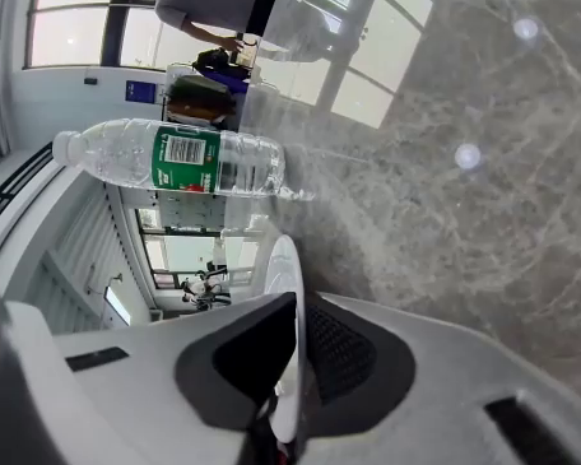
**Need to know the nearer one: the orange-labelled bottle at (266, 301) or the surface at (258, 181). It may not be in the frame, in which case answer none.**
none

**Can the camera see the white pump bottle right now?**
no

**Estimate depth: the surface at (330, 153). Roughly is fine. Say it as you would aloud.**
twelve centimetres

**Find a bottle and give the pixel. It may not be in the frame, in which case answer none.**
(176, 159)

